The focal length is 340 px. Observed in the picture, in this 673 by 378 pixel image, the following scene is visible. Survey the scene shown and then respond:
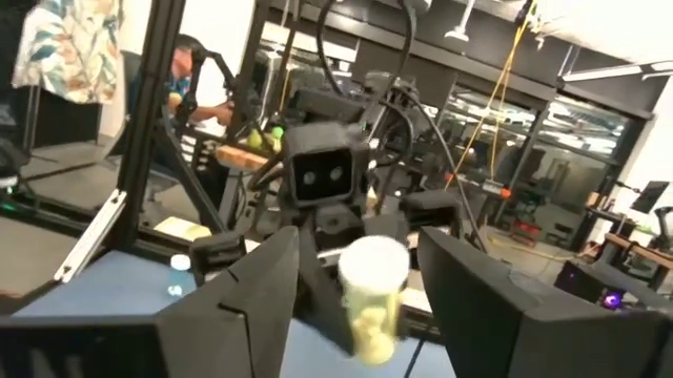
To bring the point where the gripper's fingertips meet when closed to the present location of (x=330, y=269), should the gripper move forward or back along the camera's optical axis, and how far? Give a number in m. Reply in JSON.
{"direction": "forward", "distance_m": 0.116}

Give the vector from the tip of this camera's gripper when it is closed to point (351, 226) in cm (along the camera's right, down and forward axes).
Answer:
(0.1, 0.9, 12.4)

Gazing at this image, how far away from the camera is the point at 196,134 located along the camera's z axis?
5.742 ft

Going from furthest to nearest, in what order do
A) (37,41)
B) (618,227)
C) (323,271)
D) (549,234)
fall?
(549,234), (618,227), (37,41), (323,271)

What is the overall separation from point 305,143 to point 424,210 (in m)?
0.096

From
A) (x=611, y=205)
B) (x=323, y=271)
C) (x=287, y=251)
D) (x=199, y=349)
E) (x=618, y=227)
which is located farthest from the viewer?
(x=611, y=205)

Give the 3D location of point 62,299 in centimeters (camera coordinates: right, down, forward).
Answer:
(-35.5, 14.8, 44.2)

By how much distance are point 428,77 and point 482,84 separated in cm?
71.7

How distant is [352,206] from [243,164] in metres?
1.474

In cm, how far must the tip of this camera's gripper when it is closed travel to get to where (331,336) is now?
8.5

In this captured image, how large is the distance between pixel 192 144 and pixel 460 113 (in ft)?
11.087

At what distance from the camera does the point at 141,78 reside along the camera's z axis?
1.738ft

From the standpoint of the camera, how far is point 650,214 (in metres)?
3.138

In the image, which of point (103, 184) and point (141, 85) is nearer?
point (141, 85)

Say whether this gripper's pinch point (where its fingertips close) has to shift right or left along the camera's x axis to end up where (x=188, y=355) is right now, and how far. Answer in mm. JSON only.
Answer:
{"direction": "left", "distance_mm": 27}

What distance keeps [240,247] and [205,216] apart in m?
0.392

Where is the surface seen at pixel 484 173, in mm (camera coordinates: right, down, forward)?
(1910, -164, 4340)

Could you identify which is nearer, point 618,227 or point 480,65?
point 618,227

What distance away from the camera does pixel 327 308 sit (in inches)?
6.73

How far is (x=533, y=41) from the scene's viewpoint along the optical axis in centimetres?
394.8

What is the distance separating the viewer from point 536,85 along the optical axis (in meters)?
4.063

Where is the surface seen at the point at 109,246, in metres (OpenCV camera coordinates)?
(-0.383, 0.102, 0.578)

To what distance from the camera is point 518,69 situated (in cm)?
403.3

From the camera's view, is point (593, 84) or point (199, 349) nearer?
point (199, 349)

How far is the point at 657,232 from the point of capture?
116.94 inches

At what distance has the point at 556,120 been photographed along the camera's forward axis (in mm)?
4274

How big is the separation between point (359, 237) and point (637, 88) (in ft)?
18.244
